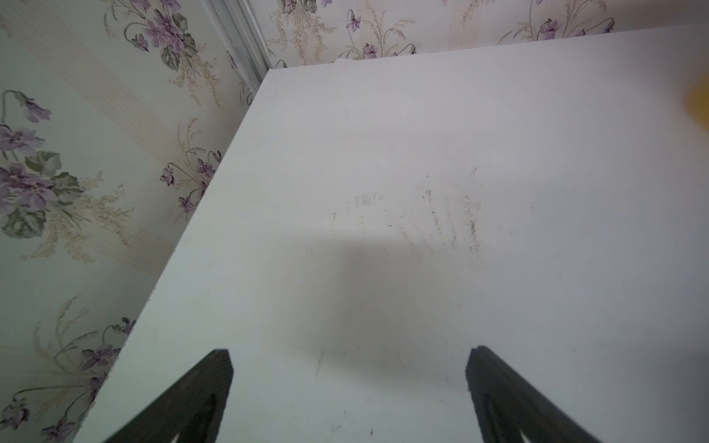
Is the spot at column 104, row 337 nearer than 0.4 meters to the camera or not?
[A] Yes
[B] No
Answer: A
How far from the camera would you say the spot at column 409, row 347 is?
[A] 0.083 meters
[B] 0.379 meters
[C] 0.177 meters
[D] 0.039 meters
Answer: C
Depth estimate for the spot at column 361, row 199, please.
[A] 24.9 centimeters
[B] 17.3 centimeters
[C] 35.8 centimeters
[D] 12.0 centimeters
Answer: A
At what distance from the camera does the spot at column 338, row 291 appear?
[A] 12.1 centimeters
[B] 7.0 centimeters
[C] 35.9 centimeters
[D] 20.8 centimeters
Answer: D
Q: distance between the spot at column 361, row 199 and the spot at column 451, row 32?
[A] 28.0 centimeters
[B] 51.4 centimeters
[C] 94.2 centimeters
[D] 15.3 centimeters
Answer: A
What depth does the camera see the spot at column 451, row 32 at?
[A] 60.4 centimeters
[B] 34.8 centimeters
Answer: B
